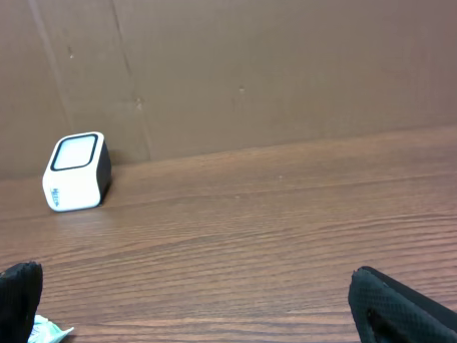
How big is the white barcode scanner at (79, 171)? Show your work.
True size ~ 10.9 cm
Edge pixels: (43, 176), (110, 167)
Apparent size = sqrt((110 - 43)**2 + (176 - 167)**2) = 68 px
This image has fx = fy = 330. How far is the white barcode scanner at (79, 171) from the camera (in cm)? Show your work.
Depth = focal length * true size / apparent size = 330 * 10.9 / 68 = 52.9 cm
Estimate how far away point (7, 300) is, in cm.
7.9
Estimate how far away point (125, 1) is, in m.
0.541
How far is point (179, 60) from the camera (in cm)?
57.6
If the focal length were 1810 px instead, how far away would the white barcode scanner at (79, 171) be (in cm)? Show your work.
Depth = focal length * true size / apparent size = 1810 * 10.9 / 68 = 290.1 cm
